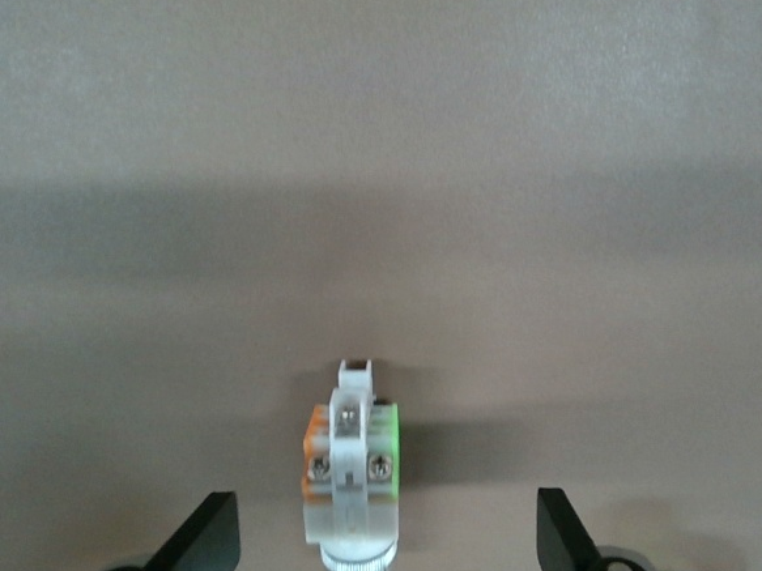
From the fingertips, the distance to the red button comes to 0.6 inches.
